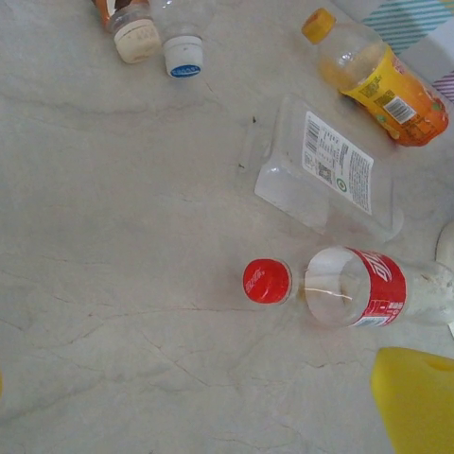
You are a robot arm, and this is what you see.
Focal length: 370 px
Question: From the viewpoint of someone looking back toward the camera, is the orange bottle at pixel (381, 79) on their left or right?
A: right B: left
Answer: B

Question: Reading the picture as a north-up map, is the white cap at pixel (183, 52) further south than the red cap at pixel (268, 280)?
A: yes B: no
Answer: B

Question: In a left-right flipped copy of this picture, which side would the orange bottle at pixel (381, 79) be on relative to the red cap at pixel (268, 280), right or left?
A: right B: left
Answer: B

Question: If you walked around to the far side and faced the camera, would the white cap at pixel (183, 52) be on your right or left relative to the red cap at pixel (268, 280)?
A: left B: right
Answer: B

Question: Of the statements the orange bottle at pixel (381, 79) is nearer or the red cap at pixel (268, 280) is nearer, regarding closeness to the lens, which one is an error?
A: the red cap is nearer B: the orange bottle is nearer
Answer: B

